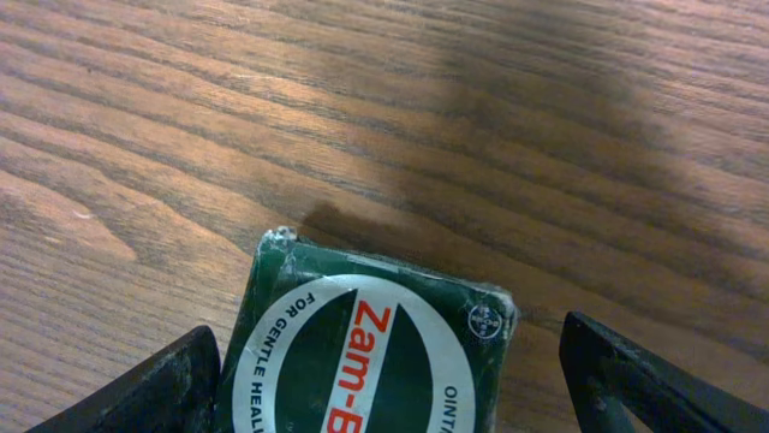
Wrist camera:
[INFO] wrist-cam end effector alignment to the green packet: 0.2 centimetres to the left and 1.0 centimetres up
